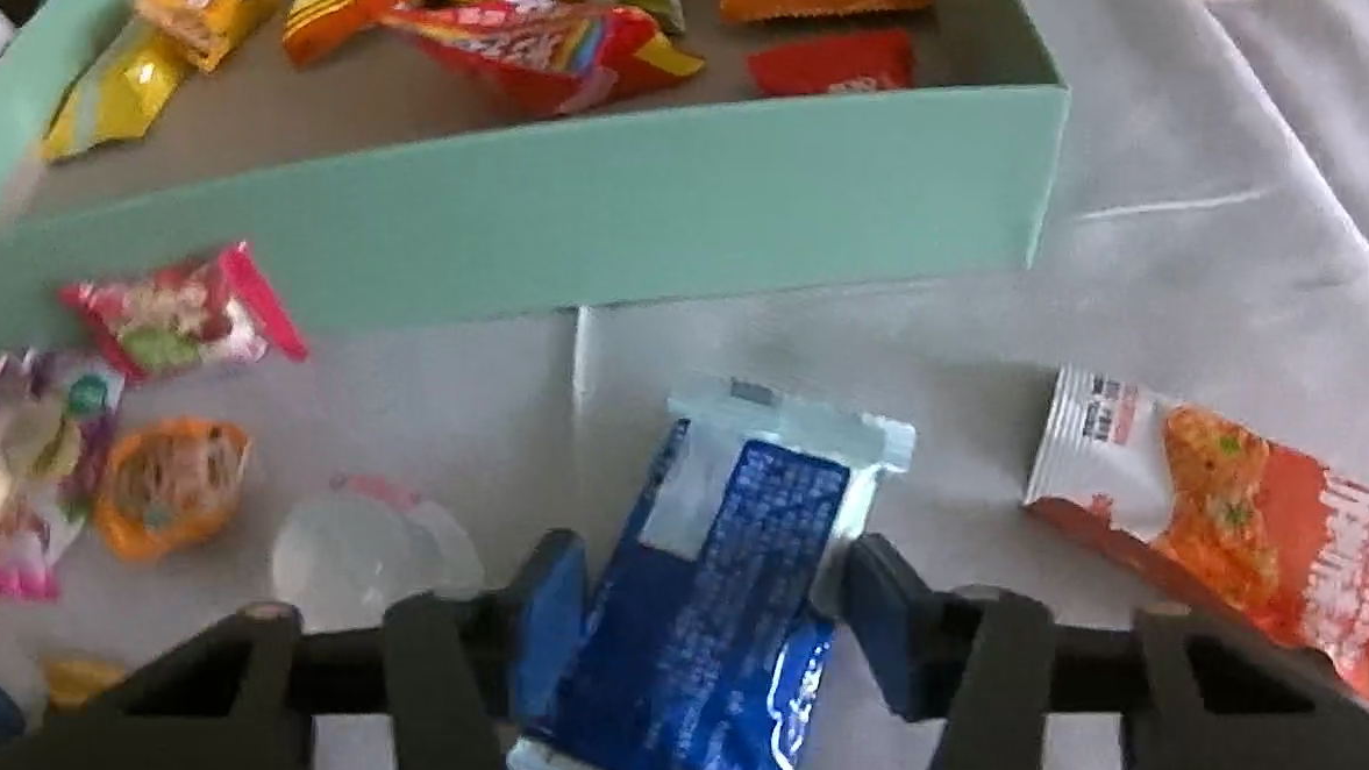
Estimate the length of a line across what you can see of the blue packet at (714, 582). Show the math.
Real size ≈ 4.5 cm
Opposite edges: (615, 547), (833, 626)
Size in the image = √((833 − 615)² + (626 − 547)²) = 232 px
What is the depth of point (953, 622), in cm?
9.4
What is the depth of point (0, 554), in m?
0.18
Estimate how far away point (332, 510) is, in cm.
18.6
